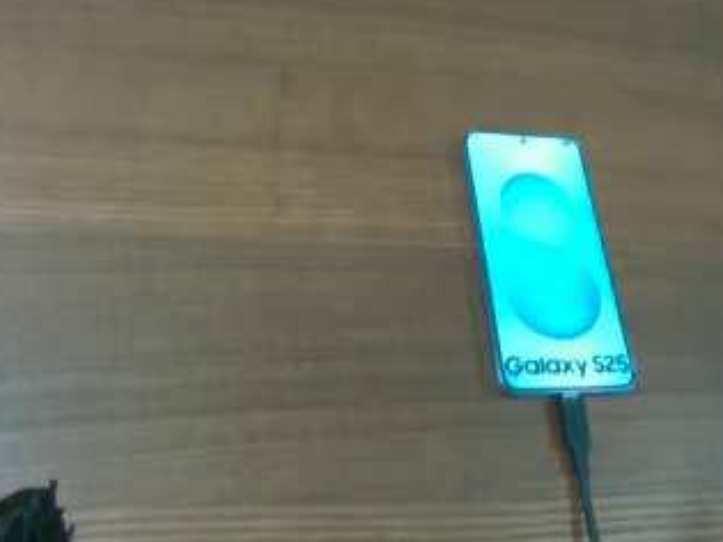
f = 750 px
Question: What's the distance from my viewpoint to the spot at pixel (157,3)?
Answer: around 40.5cm

Question: Depth estimate for the spot at pixel (356,510), please.
Answer: around 30.5cm

Question: The spot at pixel (10,12) and the spot at pixel (352,389): which is further from the camera?
Answer: the spot at pixel (10,12)

Question: Need the closer of the spot at pixel (490,205) and the spot at pixel (28,478) to the camera.
Answer: the spot at pixel (28,478)

Question: In this image, is the spot at pixel (104,400) over 64cm away from the camera?
Answer: no

Question: I need the actual distance from the spot at pixel (28,478) to the spot at pixel (352,389), not the on-screen one.
Answer: around 12.9cm

